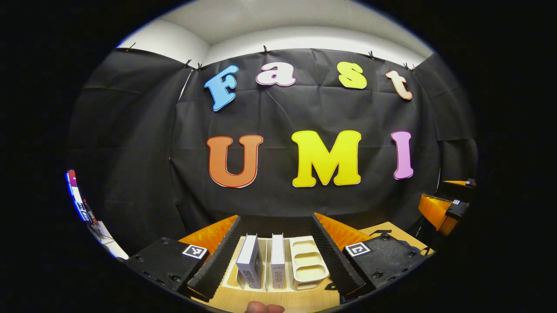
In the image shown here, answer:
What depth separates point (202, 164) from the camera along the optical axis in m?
0.627

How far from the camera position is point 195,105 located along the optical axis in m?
0.655

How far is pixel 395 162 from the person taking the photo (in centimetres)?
53.7

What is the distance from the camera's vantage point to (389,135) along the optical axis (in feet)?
1.824

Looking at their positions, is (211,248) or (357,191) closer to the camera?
(211,248)

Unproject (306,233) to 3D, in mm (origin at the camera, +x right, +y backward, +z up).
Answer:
(148, -605, -439)

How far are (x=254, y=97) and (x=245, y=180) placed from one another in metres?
0.489

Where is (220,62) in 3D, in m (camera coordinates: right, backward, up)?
(-0.417, -0.705, 0.795)

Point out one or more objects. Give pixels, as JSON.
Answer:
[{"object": "pale bookshelf", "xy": [304, 265]}, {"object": "wooden tabletop", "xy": [283, 300]}]

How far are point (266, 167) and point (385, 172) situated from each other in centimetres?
61.1

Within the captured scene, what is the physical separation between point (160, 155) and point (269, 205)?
2.133 ft

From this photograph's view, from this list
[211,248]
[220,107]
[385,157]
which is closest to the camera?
[211,248]

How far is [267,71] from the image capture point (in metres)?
0.668

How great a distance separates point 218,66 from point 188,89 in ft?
0.942

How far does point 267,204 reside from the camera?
0.610 meters

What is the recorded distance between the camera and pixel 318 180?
1.965 feet

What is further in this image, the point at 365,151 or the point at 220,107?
the point at 220,107

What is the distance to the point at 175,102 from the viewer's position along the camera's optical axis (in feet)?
2.011
